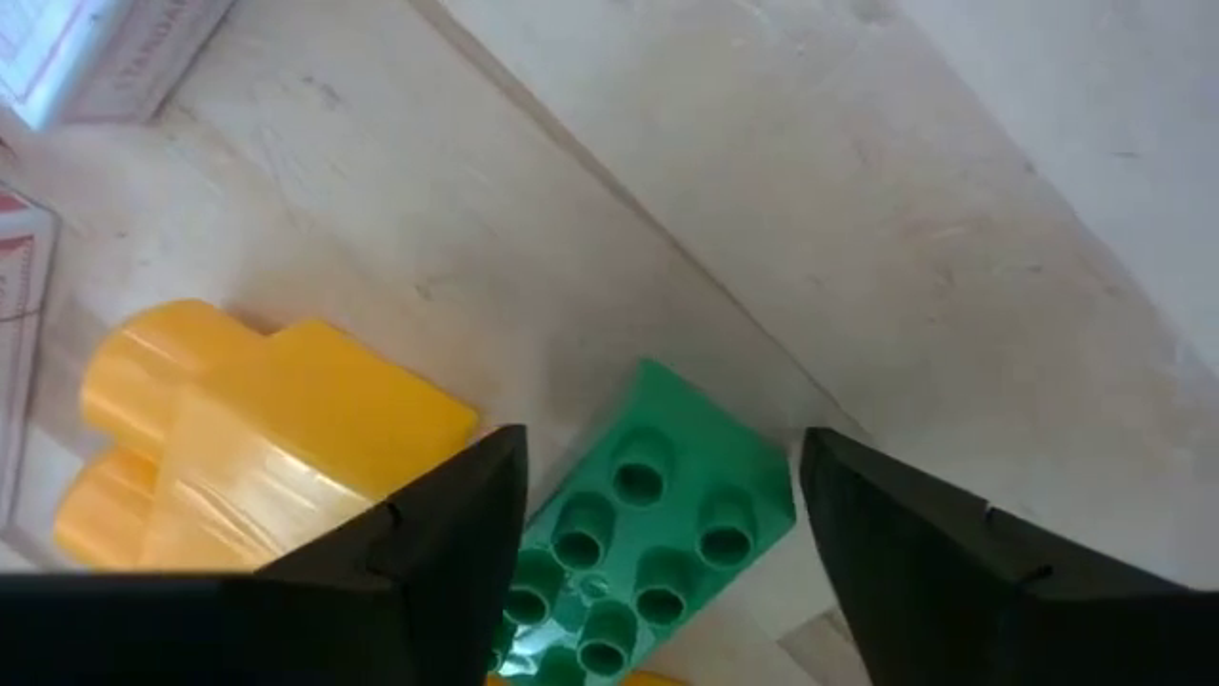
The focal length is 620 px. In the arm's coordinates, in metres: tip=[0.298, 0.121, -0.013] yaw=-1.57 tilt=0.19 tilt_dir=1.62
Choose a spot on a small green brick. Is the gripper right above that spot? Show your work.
Small green brick: at (648, 536)
Going straight down, the gripper lands at: (670, 450)
Error right in the image ≈ -0.001 m
Error up in the image ≈ -0.006 m
Image right, in the arm's axes = (cos(yaw), sin(yaw)) = (cos(-1.57), sin(-1.57)) = (0.001, -1.000)
Image up, in the arm's axes = (-sin(yaw), cos(yaw)) = (1.000, 0.001)
Move = error right * image right + error up * image up = -0.001 * (0.001, -1.000) + (-0.006) * (1.000, 0.001) = (-0.006, 0.001) m
Target = tip + move = (0.298, 0.121) + (-0.006, 0.001) = (0.292, 0.122) m
Length of the move = sqrt((-0.006)^2 + 0.001^2) = 0.006 m
Lined up (within 0.02 m)? 0.006 < 0.02, so yes
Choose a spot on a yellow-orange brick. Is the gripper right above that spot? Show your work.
Yellow-orange brick: at (267, 439)
Going straight down, the gripper lands at: (670, 450)
Error right in the image ≈ -0.052 m
Error up in the image ≈ 0.014 m
Image right, in the arm's axes = (cos(yaw), sin(yaw)) = (cos(-1.57), sin(-1.57)) = (0.001, -1.000)
Image up, in the arm's axes = (-sin(yaw), cos(yaw)) = (1.000, 0.001)
Move = error right * image right + error up * image up = -0.052 * (0.001, -1.000) + 0.014 * (1.000, 0.001) = (0.014, 0.052) m
Target = tip + move = (0.298, 0.121) + (0.014, 0.052) = (0.312, 0.173) m
Length of the move = sqrt(0.014^2 + 0.052^2) = 0.054 m
Lined up (within 0.02 m)? 0.054 >= 0.02, so no
